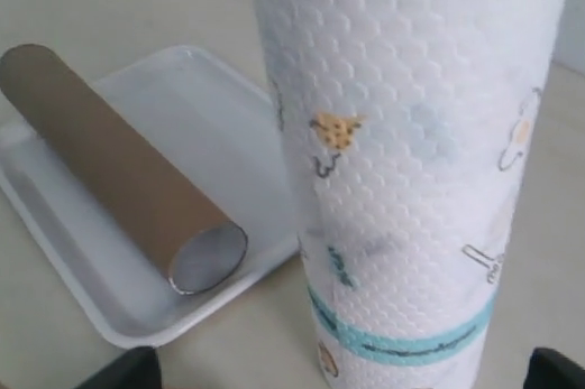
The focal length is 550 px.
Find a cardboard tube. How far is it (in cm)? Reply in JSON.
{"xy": [197, 246], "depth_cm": 30.9}
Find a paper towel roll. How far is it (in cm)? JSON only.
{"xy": [407, 93], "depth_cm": 13.3}
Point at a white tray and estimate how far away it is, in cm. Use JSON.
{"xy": [197, 110], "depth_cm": 45.2}
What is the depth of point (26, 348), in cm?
31.7
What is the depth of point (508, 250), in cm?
33.2
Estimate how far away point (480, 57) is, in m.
0.128
